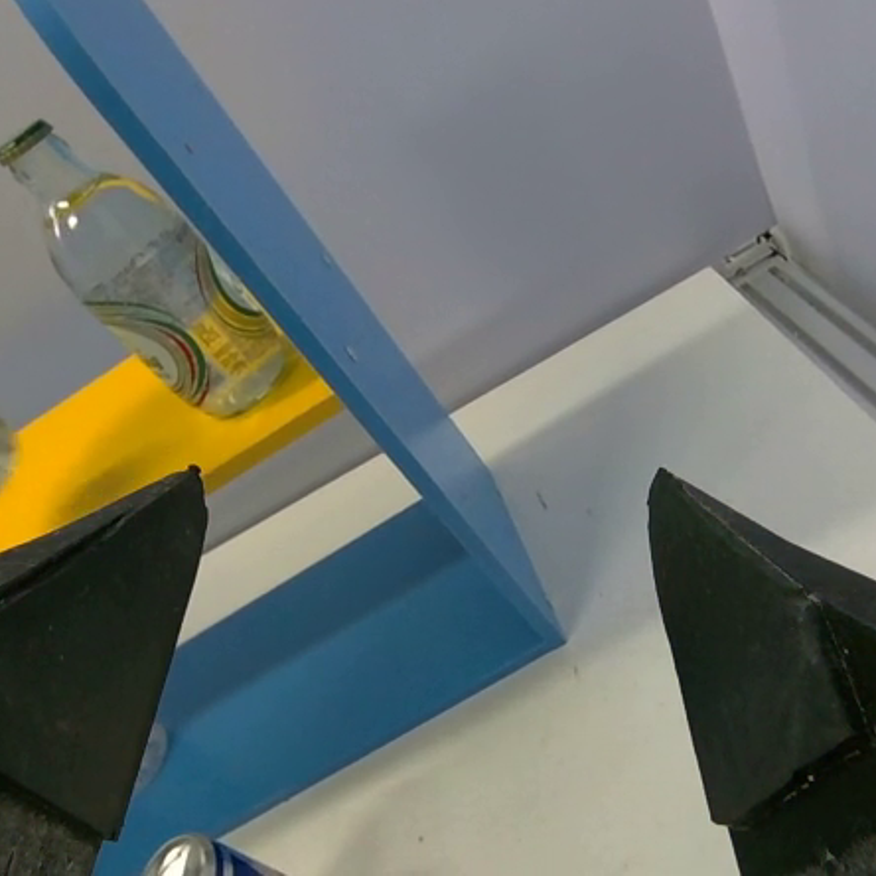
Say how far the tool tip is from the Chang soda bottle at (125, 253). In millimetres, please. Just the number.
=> 274
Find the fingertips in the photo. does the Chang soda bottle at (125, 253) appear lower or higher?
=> higher
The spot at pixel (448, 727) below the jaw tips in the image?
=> yes
